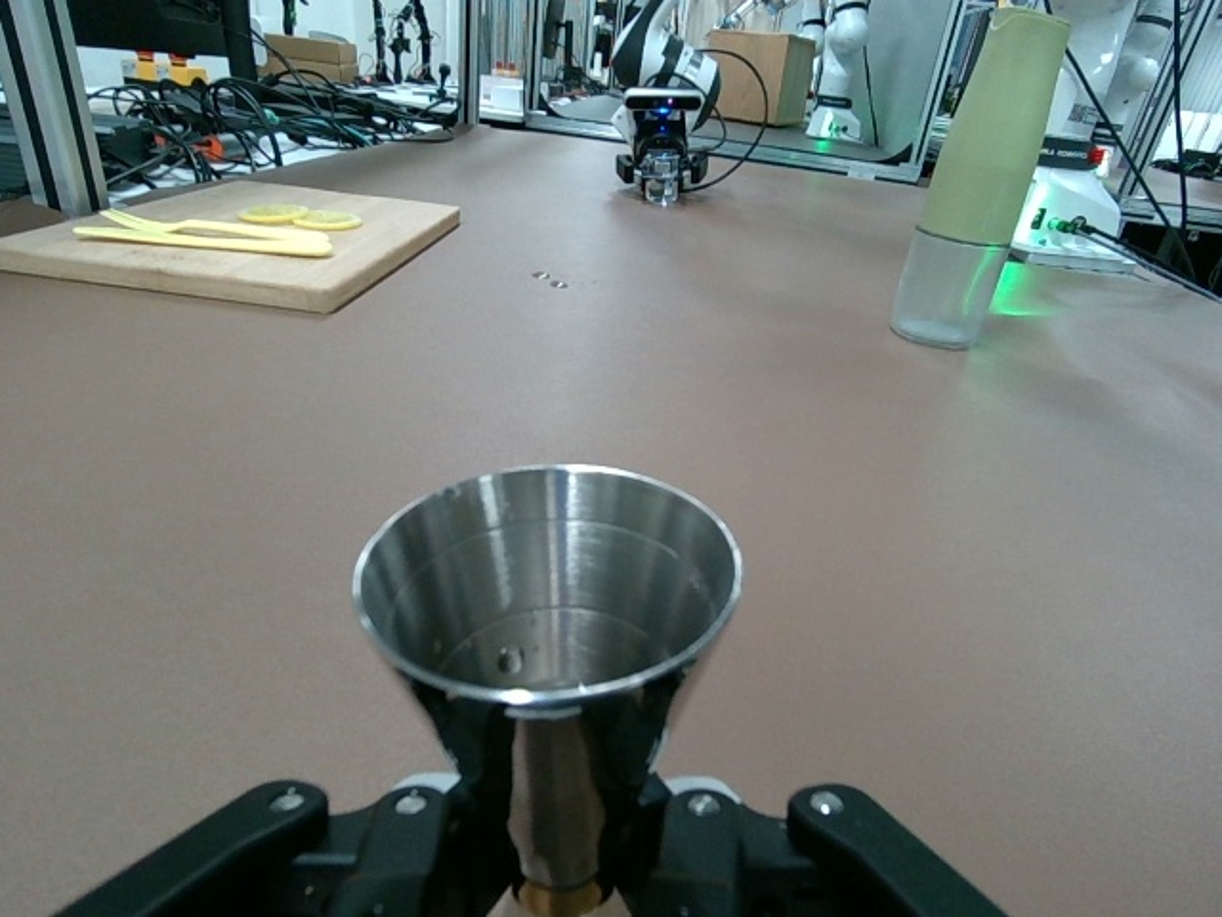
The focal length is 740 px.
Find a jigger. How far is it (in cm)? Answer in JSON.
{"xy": [545, 602], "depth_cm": 13.1}
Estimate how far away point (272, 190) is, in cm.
74.7
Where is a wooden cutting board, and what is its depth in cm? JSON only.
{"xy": [401, 228], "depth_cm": 66.2}
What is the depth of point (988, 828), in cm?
20.3
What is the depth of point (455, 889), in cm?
9.0
